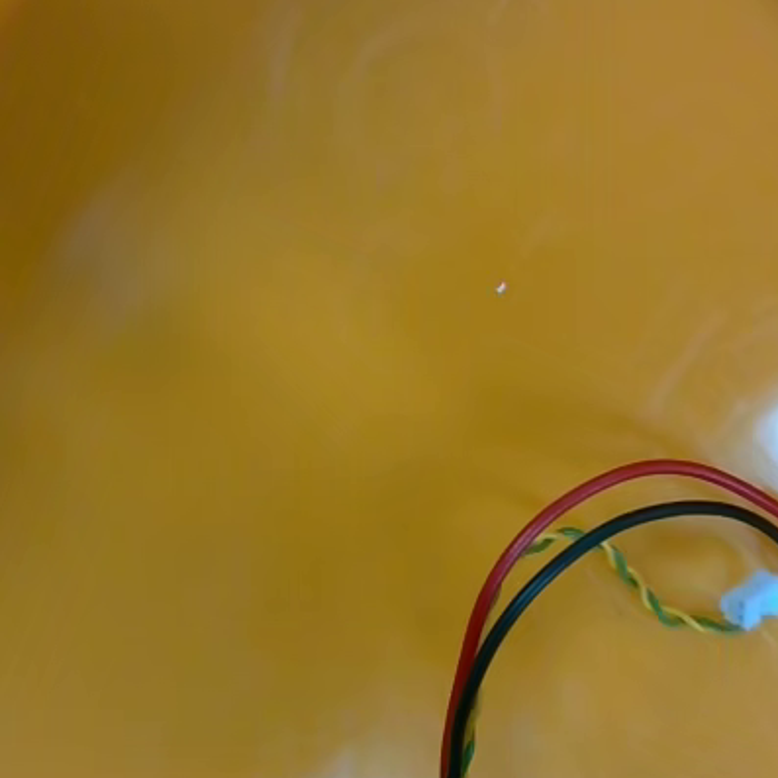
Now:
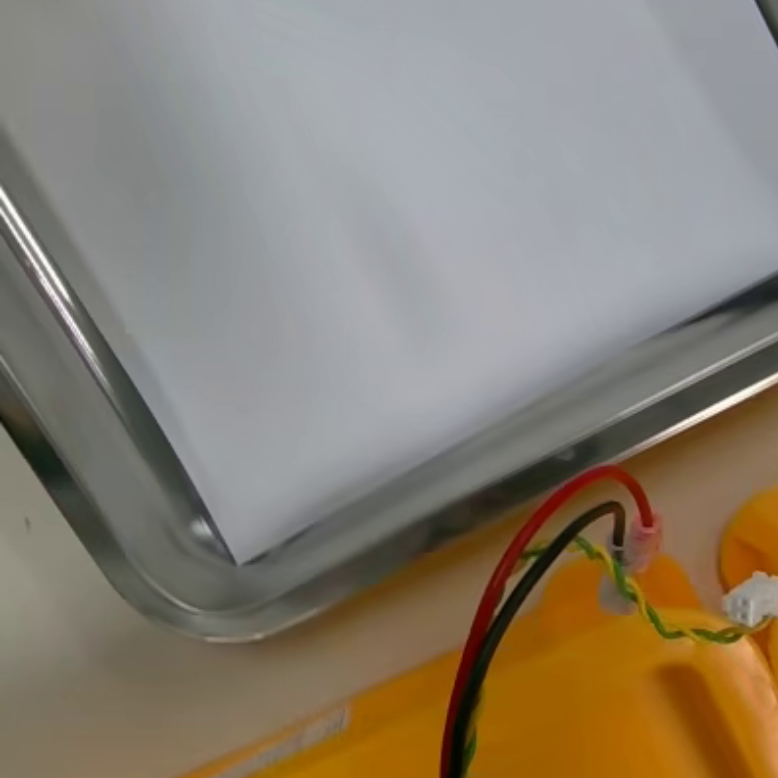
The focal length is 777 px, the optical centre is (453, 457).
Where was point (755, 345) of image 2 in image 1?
out of view
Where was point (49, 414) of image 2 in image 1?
out of view
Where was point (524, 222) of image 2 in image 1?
out of view
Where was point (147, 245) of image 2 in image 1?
out of view
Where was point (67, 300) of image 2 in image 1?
out of view
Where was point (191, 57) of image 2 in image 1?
out of view
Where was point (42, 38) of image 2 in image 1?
out of view
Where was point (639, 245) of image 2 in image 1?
out of view
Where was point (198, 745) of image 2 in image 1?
out of view
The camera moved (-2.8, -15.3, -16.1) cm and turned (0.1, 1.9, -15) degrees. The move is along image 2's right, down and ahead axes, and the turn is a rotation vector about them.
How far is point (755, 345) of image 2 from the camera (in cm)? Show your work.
Match in image 1: out of view, so can't triangulate
Depth ≈ 20.4 cm
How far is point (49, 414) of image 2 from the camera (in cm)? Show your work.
Match in image 1: out of view, so can't triangulate
Depth ≈ 22.1 cm
